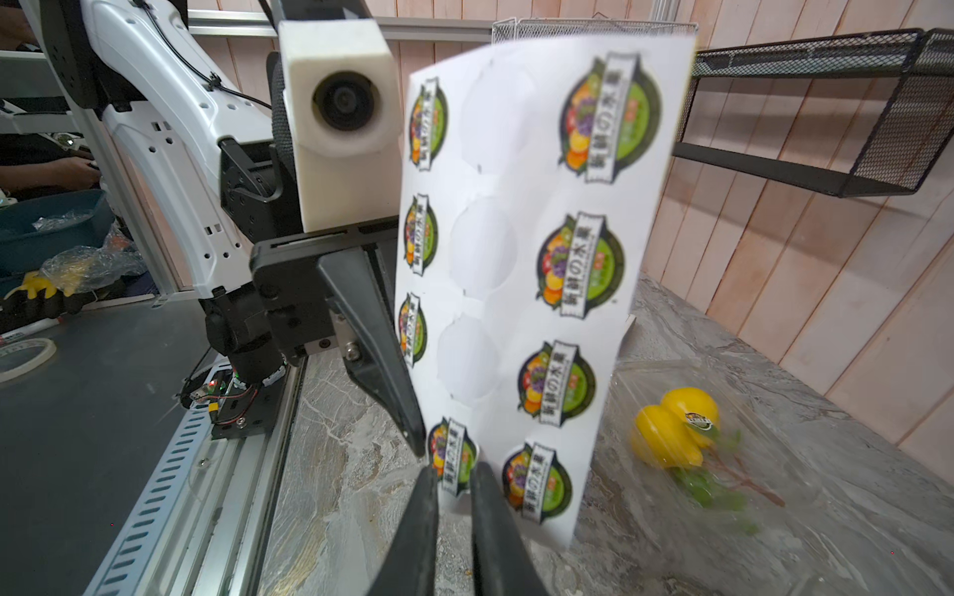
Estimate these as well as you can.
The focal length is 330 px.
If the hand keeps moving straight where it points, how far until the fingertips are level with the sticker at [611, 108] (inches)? around 0.2 inches
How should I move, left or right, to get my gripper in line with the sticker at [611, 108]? right
